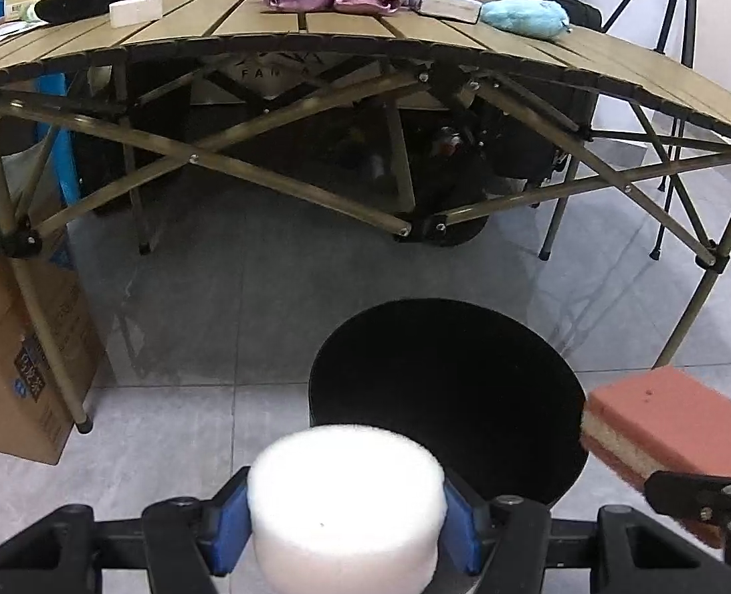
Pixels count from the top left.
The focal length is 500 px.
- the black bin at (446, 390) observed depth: 48.4 cm
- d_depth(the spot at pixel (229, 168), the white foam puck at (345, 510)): 28.2 cm
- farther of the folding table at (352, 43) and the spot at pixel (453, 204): the spot at pixel (453, 204)
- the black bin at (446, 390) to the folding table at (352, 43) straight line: 33.4 cm
